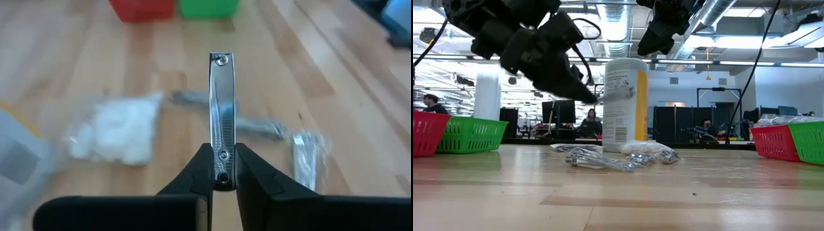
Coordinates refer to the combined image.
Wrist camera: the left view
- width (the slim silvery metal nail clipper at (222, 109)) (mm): 13
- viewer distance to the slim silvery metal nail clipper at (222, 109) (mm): 112
